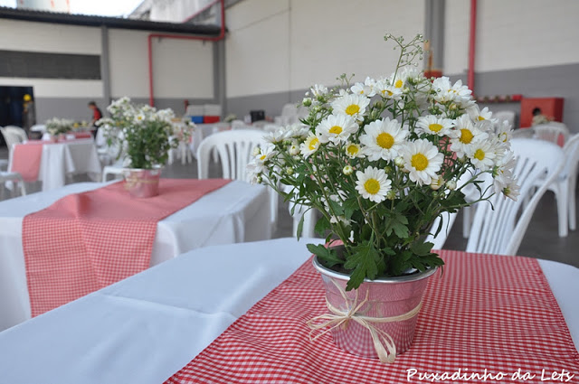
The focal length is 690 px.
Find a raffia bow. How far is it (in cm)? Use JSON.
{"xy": [363, 321], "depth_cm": 73.1}
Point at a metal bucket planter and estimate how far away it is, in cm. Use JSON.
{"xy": [373, 313], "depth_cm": 73.5}
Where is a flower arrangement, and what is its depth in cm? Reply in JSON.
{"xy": [385, 164], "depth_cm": 71.3}
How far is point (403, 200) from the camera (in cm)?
72.4
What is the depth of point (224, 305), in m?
0.91
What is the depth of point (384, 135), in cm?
68.8
